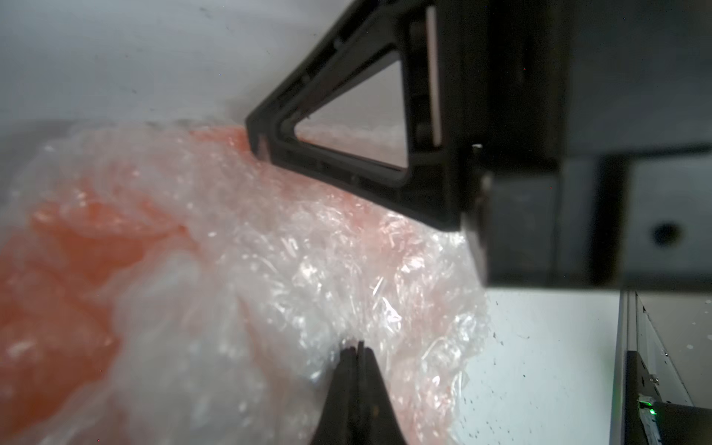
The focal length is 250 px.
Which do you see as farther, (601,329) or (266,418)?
(601,329)

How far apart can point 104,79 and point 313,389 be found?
130 millimetres

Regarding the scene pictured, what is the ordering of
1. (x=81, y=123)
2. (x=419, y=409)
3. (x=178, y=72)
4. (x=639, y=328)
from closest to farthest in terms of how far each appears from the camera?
(x=81, y=123) → (x=178, y=72) → (x=419, y=409) → (x=639, y=328)

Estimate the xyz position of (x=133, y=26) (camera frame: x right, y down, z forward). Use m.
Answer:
(-0.087, -0.071, 0.098)

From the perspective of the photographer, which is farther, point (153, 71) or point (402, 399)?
point (402, 399)

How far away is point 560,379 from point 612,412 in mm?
115

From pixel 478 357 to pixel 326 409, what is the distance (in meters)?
0.135

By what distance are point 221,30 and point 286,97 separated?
6.9 cm

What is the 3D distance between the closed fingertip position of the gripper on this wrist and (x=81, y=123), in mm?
118

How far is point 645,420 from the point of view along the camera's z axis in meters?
0.267

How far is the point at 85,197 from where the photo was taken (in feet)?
0.233

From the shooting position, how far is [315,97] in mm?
86

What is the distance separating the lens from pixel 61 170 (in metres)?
0.071

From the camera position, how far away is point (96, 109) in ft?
0.270

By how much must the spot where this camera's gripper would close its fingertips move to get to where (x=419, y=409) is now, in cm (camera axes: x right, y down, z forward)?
(3.3, 4.0, 3.0)

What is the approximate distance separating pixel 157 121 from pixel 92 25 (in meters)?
0.040

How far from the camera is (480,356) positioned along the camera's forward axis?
16.4cm

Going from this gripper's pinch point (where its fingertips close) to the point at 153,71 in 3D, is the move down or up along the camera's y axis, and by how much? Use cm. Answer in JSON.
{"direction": "up", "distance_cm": 10.4}

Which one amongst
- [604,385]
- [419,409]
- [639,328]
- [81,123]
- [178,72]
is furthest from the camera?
[639,328]

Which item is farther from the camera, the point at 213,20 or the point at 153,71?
the point at 213,20

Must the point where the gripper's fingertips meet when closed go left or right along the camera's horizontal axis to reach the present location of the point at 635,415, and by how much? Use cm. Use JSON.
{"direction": "right", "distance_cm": 30.5}

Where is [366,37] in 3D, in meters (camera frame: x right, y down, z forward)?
(0.003, -0.047, 0.068)

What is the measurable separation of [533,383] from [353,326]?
0.565 ft

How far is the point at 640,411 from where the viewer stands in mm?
274

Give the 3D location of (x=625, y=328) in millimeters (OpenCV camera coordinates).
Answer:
(407, 154, 373)

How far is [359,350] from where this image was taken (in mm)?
97

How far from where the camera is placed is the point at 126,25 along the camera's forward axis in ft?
0.318
